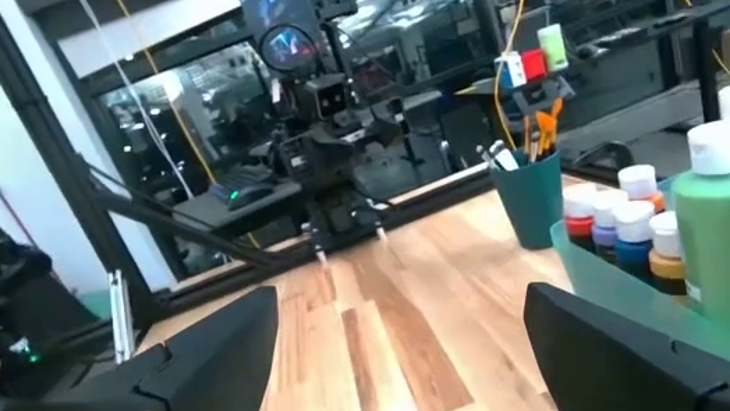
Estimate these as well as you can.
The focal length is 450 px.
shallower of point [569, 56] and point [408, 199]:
point [408, 199]
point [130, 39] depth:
11 ft
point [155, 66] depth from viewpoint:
11 ft
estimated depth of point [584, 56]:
8 ft
